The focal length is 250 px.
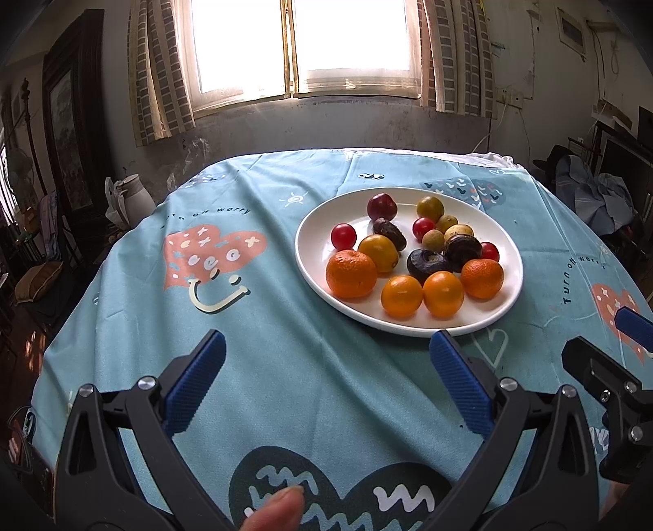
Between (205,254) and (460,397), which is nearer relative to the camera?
(460,397)

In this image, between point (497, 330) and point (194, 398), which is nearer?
point (194, 398)

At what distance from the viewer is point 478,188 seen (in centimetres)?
37.3

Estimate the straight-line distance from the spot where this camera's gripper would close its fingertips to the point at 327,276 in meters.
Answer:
0.089

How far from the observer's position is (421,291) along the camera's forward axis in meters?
0.199

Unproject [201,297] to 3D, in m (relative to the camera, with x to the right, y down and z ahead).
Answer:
(-0.134, 0.041, 0.243)

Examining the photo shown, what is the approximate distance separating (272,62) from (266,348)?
1082 millimetres

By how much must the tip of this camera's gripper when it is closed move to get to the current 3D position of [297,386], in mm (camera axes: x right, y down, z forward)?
(-22, 62, 42)

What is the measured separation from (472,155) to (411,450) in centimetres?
74.4

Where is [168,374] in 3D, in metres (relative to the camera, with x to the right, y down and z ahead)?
(-0.055, 0.040, 0.068)

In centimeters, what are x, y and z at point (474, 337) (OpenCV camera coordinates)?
(13.3, 7.0, 18.9)

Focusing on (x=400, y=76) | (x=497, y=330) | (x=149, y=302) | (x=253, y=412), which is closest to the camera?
(x=253, y=412)

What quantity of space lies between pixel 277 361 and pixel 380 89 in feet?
3.498

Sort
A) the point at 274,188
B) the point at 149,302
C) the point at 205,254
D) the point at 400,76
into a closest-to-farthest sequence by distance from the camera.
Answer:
1. the point at 149,302
2. the point at 205,254
3. the point at 274,188
4. the point at 400,76

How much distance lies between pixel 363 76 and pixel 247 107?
0.516 metres

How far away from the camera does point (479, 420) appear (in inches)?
2.38

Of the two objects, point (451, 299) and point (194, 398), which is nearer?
point (194, 398)

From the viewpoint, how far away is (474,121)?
0.873 metres

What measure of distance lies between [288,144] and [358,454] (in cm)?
112.3

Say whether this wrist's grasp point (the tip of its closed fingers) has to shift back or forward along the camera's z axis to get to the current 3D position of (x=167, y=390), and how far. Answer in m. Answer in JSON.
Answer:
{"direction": "back", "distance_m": 0.070}

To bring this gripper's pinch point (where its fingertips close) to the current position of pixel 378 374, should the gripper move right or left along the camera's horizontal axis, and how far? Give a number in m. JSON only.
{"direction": "right", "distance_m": 0.040}

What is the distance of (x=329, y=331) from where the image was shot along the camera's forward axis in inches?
8.16

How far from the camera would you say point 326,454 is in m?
0.130

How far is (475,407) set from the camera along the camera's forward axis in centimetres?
6.5

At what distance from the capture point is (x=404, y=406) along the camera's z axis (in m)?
0.152

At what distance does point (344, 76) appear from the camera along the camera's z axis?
84.2 centimetres

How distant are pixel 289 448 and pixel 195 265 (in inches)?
9.25
